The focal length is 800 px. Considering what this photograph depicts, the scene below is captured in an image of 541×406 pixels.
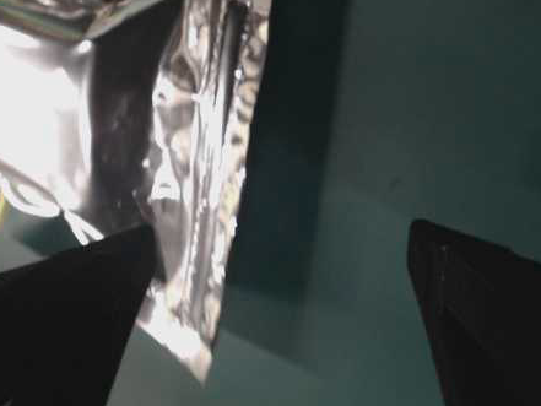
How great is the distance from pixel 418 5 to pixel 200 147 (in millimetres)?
75

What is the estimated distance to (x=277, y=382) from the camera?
0.792 ft

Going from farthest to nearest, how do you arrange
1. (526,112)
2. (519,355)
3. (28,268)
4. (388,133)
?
(388,133)
(526,112)
(28,268)
(519,355)

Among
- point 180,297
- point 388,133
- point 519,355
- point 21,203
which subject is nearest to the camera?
point 519,355

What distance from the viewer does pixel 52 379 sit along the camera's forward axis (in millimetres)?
127

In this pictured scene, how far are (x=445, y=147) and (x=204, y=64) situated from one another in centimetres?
7.4

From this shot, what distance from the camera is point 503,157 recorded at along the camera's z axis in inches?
7.27

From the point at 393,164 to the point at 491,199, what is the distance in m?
0.03

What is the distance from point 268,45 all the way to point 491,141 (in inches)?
2.74

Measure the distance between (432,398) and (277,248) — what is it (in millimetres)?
60

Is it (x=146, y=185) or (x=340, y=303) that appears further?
(x=146, y=185)

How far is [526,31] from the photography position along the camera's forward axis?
176 millimetres

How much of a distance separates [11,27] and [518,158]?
0.18 m

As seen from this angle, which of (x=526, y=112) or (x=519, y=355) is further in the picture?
(x=526, y=112)

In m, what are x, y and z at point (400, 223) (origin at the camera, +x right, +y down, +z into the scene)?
(0.033, 0.005, 0.205)

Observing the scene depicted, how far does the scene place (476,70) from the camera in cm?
18.5

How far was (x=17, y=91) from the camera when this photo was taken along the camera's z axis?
274 millimetres

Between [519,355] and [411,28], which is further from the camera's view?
[411,28]

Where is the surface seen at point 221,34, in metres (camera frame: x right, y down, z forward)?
(-0.014, -0.046, 0.221)

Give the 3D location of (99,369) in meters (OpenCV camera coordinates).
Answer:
(-0.029, 0.029, 0.136)

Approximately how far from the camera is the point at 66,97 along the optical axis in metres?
0.26

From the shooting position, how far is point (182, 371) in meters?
0.27

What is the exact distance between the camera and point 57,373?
0.13m
